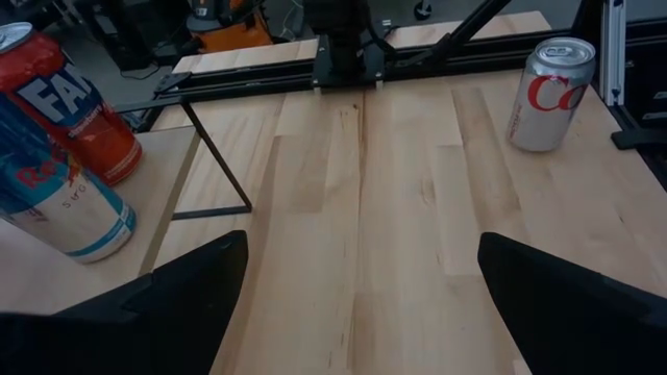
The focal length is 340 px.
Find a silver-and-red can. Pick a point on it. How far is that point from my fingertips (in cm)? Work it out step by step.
Where the fingertips would meet: at (367, 249), depth ≈ 11.0 cm
Silver-and-red can: at (559, 71), depth ≈ 34.1 cm
Forward = object depth − fingertip depth = 34.1 − 11.0 = 23.1 cm
Right of the fingertips ≈ 21.8 cm
Down from the fingertips ≈ -14.1 cm
Straight-line distance = √(forward² + right² + down²) = √(23.1² + 21.8² + (-14.1)²) = 34.8 cm
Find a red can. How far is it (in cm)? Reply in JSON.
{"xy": [47, 90], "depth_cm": 22.8}
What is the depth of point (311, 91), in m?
0.601
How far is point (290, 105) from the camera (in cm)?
58.4
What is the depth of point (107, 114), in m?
0.273
